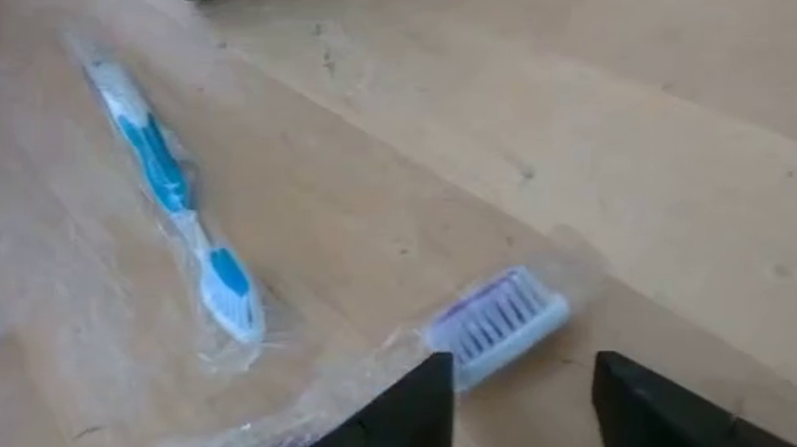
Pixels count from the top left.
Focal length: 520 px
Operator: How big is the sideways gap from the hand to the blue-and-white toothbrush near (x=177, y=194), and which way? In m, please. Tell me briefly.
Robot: I'd say 0.108 m left.
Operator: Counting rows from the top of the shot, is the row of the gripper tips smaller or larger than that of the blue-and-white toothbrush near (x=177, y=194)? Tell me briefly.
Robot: The row number is larger for the gripper tips.
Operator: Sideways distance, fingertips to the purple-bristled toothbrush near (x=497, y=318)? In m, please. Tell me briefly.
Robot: Should be 0.006 m left.
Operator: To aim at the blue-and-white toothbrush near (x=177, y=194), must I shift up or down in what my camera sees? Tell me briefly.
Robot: Up, in the camera frame.
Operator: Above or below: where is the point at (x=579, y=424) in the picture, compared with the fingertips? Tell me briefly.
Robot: In the picture, the point at (x=579, y=424) is below the fingertips.
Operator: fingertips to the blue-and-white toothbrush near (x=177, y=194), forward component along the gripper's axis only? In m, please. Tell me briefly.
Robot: Roughly 0.072 m.
